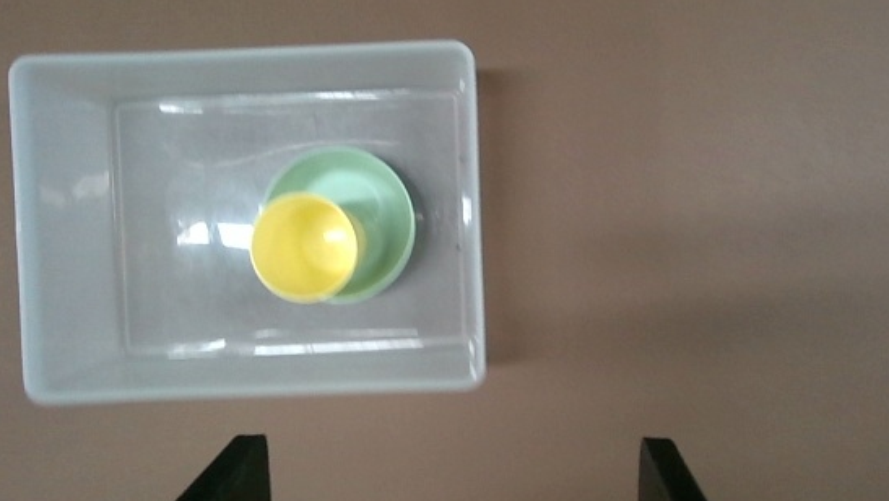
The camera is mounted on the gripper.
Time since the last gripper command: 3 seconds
Input: How much does the wrist need to advance for the fingertips to be even with the cup @ (x=304, y=246)? Roughly is fine.
Output: about 298 mm
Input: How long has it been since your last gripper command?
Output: It has been 3 seconds since my last gripper command.
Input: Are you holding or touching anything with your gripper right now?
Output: No, nothing.
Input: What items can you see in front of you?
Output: A clear plastic bin, a yellow cup, a pale green dish and gripper fingertips.
Input: In camera terms, does the TCP go up or down to point at the spot @ (x=384, y=209)?
Output: up
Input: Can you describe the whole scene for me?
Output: A translucent plastic bin sits on a plain brown surface, towards the left of the view. Inside it, a yellow cup rests on or against a round, pale green dish. Two dark gripper tips show at the bottom edge, and the right side of the surface is empty.
